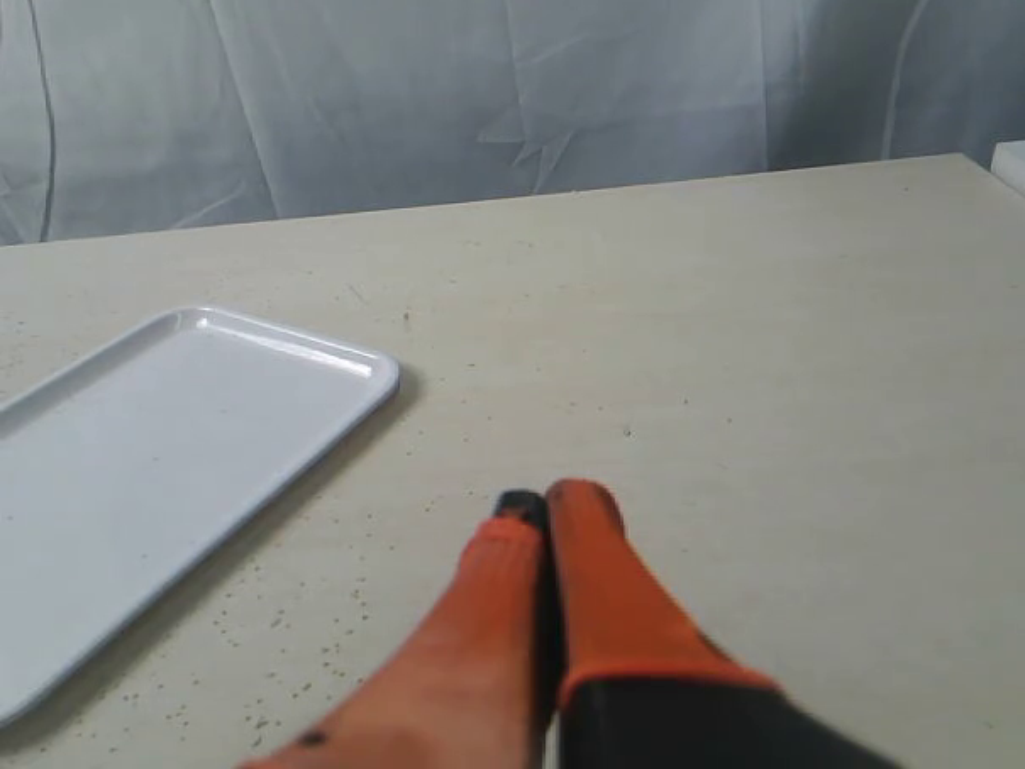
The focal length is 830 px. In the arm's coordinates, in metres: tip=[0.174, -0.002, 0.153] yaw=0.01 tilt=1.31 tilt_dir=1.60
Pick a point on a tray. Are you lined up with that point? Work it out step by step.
Tray: pixel (155, 466)
Where the gripper would land if lowered straight down: below the picture
Offset right in the picture ≈ -0.191 m
Offset up in the picture ≈ 0.212 m
Picture right, in the arm's axes = (cos(yaw), sin(yaw)) = (cos(0.01), sin(0.01)) = (1.000, 0.010)
Picture up, in the arm's axes = (-sin(yaw), cos(yaw)) = (-0.010, 1.000)
Move = offset right × picture right + offset up × picture up = -0.191 × (1.000, 0.010) + 0.212 × (-0.010, 1.000) = (-0.193, 0.210) m
New position = tip + move = (0.174, -0.002) + (-0.193, 0.210) = (-0.019, 0.208) m
Distance to move = √((-0.193)² + 0.210²) = 0.285 m
Lined up (within 0.02 m)? 0.285 ≥ 0.02, so no
